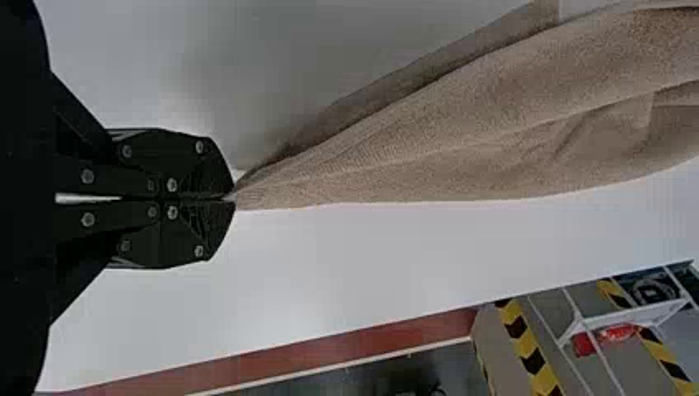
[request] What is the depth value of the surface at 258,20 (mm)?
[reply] around 210 mm
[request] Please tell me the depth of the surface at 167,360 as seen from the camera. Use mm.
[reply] around 459 mm
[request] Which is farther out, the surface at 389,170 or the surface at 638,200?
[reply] the surface at 638,200
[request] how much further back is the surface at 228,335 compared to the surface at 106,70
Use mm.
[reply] around 234 mm
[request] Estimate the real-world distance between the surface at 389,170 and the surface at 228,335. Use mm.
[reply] around 308 mm
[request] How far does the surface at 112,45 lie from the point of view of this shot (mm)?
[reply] around 203 mm
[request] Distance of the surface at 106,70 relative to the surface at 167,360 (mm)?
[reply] around 392 mm
